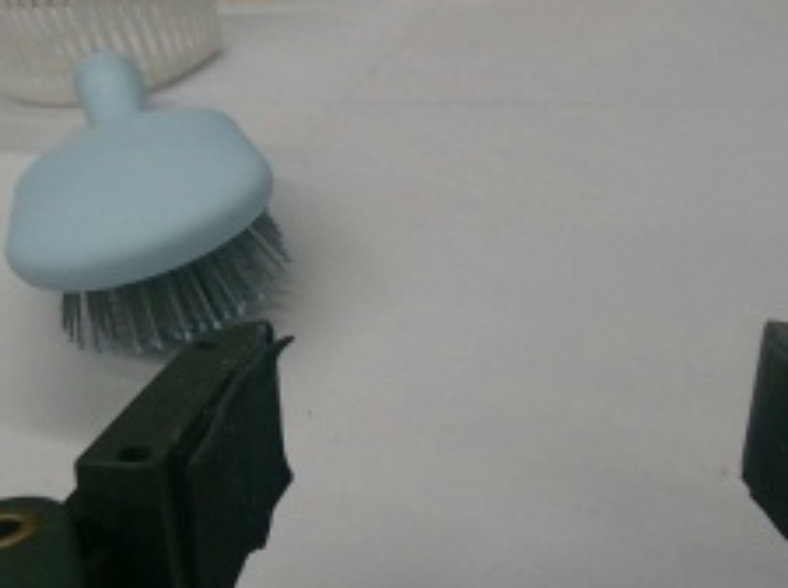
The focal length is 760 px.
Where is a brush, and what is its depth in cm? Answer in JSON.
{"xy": [141, 232], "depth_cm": 18.0}
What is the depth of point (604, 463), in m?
0.166
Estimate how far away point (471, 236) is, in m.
0.239
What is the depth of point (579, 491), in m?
0.161
